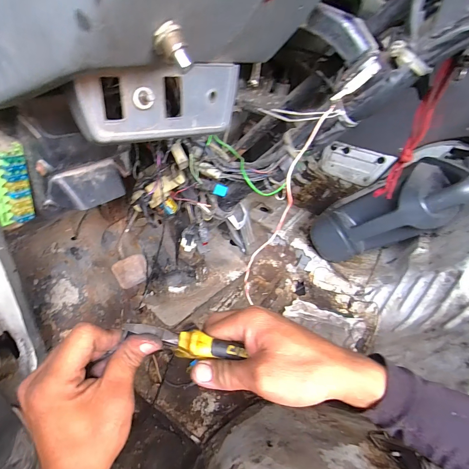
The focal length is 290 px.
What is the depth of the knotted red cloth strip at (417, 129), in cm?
38.7
